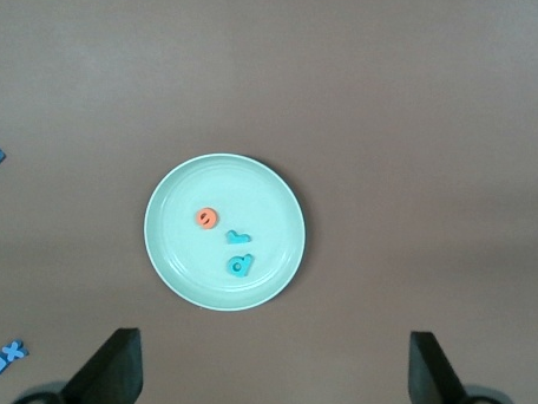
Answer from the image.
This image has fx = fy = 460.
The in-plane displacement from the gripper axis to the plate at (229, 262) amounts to 3in left and 4in down.
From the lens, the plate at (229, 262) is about 23in away.
